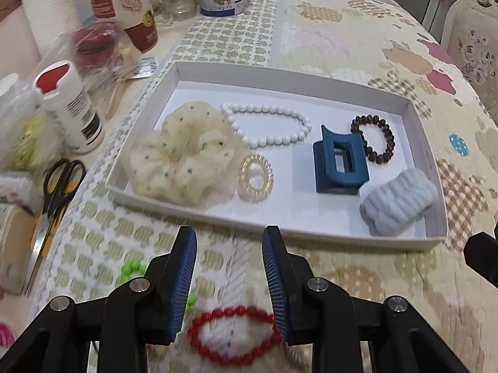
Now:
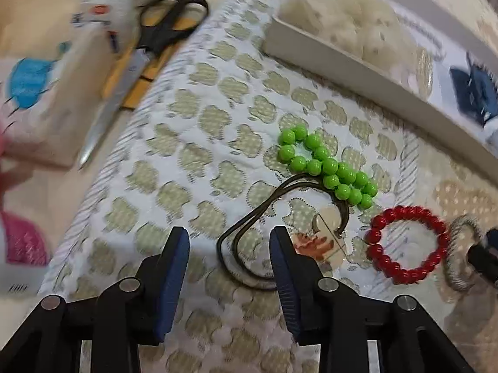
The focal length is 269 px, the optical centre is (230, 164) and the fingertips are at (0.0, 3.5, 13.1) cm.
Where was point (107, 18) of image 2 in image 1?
[20, 198]
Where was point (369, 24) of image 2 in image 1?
[189, 155]
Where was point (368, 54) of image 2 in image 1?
[181, 190]
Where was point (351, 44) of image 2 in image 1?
[165, 187]
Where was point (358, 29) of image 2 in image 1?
[171, 170]
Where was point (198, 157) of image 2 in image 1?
[79, 286]
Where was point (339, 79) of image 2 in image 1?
[170, 213]
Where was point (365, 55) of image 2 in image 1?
[179, 192]
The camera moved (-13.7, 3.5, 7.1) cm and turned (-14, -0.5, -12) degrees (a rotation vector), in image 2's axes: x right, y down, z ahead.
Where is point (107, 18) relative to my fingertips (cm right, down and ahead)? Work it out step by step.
Match in image 1: (20, 198)
Lens distortion: too large to triangulate
Depth by eye ~ 15.0 cm
Right of the camera ~ -8.4 cm
Down from the camera ~ -10.0 cm
From the fingertips = (right, down, depth) - fingertips = (-8.4, -10.0, 15.0) - (0.0, 3.5, 13.1) = (-8.4, -13.5, 1.9) cm
Is that point where the fingertips would close? no
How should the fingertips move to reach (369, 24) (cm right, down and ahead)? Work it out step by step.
Match in image 1: (189, 155)
Lens distortion: too large to triangulate
Depth by eye ~ 16.3 cm
Right of the camera ~ 10.6 cm
Down from the camera ~ -10.6 cm
From the fingertips = (right, down, depth) - fingertips = (10.6, -10.6, 16.3) - (0.0, 3.5, 13.1) = (10.6, -14.1, 3.2) cm
Is that point where the fingertips would close? no
